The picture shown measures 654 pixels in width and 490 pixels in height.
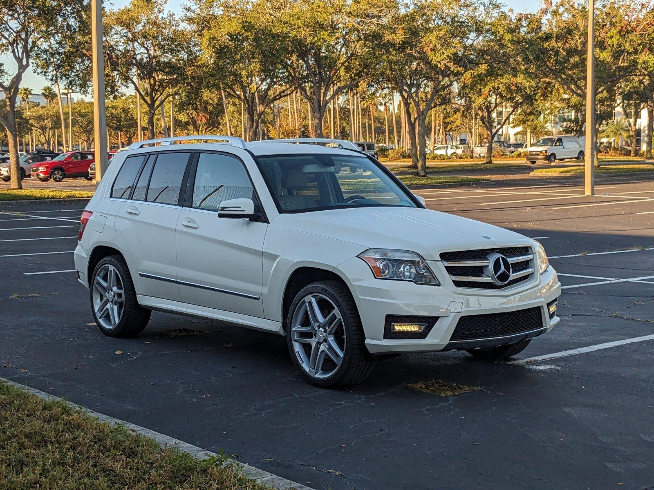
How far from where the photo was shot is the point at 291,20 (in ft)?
122

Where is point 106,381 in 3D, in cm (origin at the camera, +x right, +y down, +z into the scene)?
(-165, 102, 614)

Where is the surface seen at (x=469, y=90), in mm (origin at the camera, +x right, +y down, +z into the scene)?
(8478, -9258, 48875)

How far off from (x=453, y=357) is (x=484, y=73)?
38.3 m

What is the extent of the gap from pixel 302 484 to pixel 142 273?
376 cm

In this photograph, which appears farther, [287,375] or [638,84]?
[638,84]

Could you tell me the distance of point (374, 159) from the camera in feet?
25.0

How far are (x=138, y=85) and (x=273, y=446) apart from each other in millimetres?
45080

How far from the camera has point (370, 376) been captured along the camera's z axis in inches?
247

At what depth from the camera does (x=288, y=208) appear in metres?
6.45

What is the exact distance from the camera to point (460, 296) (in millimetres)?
5543

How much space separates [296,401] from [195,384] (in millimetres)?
883

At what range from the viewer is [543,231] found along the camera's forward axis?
16.6 m

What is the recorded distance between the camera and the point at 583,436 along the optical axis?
482cm

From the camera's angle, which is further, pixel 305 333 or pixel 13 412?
pixel 305 333

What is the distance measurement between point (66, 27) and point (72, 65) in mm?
2701

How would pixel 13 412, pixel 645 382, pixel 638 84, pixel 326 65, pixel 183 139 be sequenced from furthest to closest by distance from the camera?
pixel 638 84, pixel 326 65, pixel 183 139, pixel 645 382, pixel 13 412

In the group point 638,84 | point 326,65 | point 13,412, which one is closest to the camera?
point 13,412

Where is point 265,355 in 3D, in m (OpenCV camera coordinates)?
(-0.53, 0.95, 7.04)

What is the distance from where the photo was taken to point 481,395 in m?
5.70

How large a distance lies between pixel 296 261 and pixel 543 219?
1433 cm

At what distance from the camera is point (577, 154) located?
2436 inches
